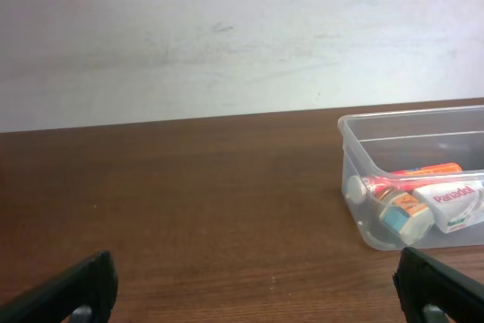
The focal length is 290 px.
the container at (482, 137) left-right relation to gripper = right
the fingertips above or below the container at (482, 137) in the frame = below
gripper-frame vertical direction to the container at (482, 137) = down
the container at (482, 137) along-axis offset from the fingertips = 26.5 cm
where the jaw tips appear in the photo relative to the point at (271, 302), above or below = above
